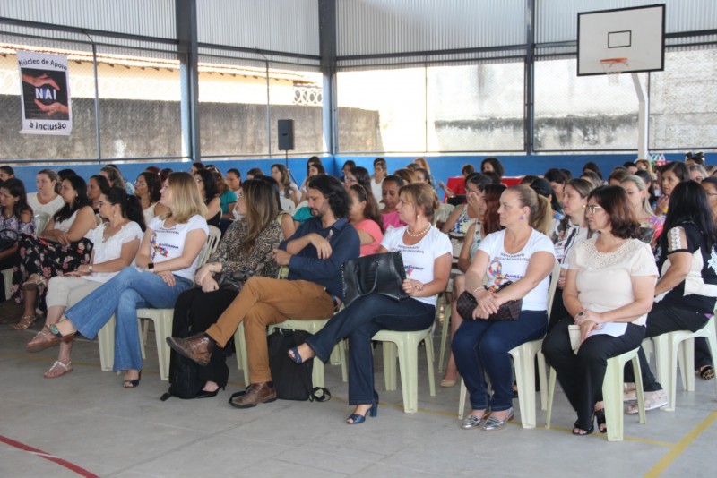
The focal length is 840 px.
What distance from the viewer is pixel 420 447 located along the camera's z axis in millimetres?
3730

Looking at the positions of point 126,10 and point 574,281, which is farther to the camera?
point 126,10

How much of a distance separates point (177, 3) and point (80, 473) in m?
11.5

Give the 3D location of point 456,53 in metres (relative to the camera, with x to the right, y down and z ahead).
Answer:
(1.80, -3.41, 15.51)

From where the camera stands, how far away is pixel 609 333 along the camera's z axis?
3.77m

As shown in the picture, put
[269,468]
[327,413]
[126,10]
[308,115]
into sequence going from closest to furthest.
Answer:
[269,468] < [327,413] < [126,10] < [308,115]

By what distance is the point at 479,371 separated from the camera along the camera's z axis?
4.02 m

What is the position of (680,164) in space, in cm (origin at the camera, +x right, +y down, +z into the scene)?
(232, -54, 607)

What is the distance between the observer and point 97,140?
1254 cm

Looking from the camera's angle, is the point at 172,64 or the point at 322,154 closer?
the point at 172,64

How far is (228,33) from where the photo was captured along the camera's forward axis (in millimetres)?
14742

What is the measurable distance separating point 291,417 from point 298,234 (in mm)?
1102

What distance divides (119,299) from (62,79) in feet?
26.2

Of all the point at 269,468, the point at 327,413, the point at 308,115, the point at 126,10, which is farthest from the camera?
the point at 308,115

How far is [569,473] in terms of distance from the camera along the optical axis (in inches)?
132

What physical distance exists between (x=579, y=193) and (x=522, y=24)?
35.2 feet

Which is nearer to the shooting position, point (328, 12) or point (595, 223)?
point (595, 223)

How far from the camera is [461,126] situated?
15.7 metres

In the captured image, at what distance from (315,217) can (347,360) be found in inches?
41.1

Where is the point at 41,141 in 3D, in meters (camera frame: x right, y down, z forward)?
(-4.37, -1.34, 11.66)

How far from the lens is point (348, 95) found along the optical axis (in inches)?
664

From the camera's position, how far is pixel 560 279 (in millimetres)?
4355

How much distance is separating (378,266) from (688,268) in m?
1.54
